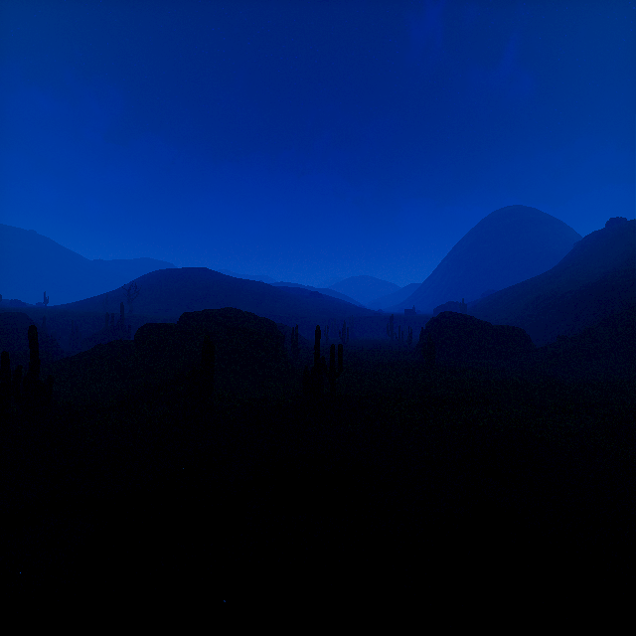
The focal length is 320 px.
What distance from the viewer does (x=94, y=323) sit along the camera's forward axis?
53719 millimetres

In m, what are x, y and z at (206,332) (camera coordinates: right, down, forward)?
(-9.09, 1.17, 25.84)

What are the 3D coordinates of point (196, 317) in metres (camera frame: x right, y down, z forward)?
(-10.68, -0.04, 27.89)

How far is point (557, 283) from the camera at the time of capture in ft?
192

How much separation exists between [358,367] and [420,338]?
558 inches

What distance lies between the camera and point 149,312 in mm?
67625

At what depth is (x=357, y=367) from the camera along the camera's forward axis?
27.2 m

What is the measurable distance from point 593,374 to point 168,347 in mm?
30672

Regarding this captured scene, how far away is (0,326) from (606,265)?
90.3 metres

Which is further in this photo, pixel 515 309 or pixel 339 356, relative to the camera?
pixel 515 309

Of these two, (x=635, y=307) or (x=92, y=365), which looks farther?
(x=635, y=307)

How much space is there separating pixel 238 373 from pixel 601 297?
44.4 m

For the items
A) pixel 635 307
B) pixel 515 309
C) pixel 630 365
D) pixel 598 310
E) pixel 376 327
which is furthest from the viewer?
pixel 376 327

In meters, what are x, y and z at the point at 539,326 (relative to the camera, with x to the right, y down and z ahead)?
(33.61, 1.28, 48.34)

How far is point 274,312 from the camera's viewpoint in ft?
250

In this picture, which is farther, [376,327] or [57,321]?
[376,327]

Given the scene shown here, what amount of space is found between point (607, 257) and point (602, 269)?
7.58m

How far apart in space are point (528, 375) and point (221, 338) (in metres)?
23.2

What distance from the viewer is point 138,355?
73.6ft

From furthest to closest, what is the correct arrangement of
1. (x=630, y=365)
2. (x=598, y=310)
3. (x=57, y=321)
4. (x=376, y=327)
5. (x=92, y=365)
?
1. (x=376, y=327)
2. (x=57, y=321)
3. (x=598, y=310)
4. (x=630, y=365)
5. (x=92, y=365)

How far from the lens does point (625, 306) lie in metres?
33.0

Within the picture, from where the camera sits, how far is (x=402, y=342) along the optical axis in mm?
55062

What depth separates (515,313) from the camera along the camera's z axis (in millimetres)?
58656
